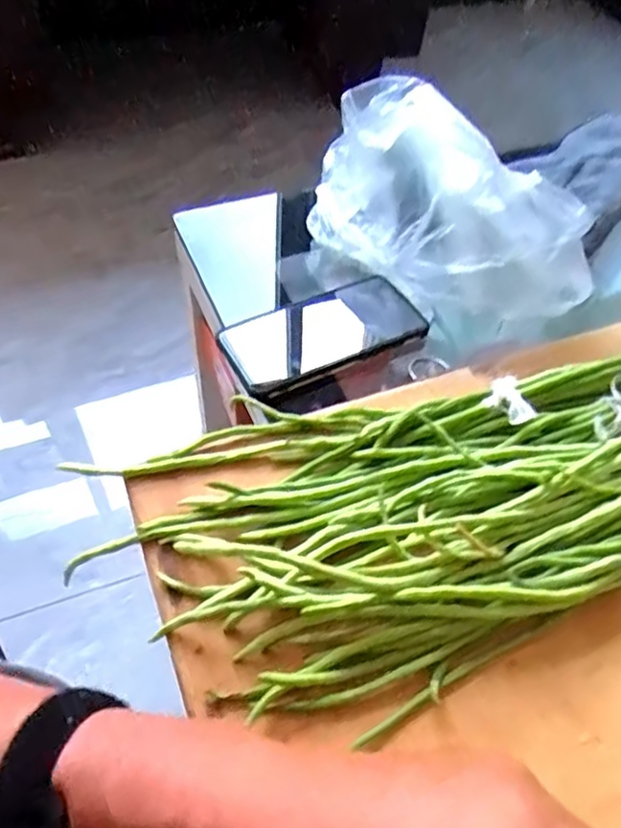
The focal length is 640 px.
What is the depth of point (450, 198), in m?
0.503
